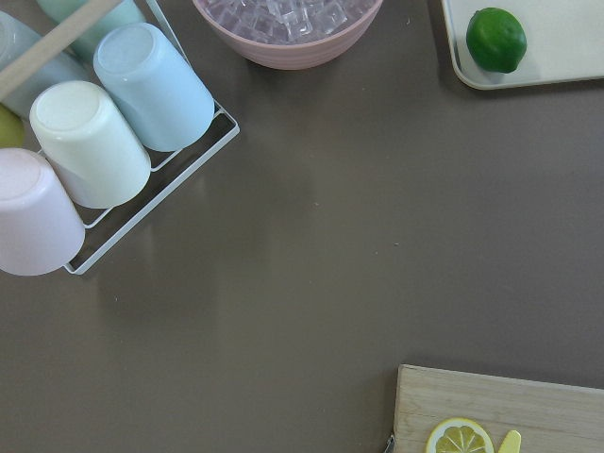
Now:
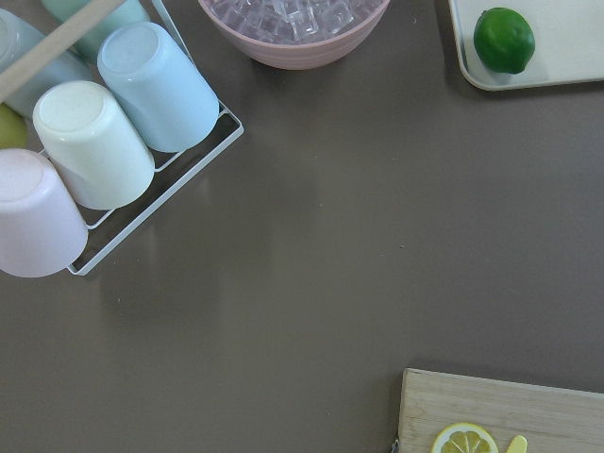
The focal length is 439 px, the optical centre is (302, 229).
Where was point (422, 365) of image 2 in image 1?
[417, 361]
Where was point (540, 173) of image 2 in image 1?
[532, 170]
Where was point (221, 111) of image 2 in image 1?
[216, 111]
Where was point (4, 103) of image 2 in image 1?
[1, 103]
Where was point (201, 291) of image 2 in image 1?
[198, 289]
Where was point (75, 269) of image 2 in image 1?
[73, 268]
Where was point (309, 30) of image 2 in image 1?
[303, 30]
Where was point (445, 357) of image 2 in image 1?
[440, 353]
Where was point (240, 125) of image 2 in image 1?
[235, 125]
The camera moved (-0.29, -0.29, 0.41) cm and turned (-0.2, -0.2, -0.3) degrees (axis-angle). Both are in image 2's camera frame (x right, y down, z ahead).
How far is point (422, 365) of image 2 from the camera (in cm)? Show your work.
Same point in image 1: (417, 361)
Lens distortion: small
With the camera's turn undone = (417, 361) rotated by (0.2, 0.2, 0.3) degrees = (418, 360)
Parallax in y = 360 - 365 = -5 px, too small to triangulate
Depth ≈ 41.1 cm
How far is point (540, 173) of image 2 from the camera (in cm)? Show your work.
Same point in image 1: (532, 170)
Lens distortion: small
With the camera's turn undone = (532, 170) rotated by (0.2, 0.2, 0.3) degrees = (534, 170)
Parallax in x = 534 - 540 = -6 px, too small to triangulate
Depth ≈ 44.4 cm
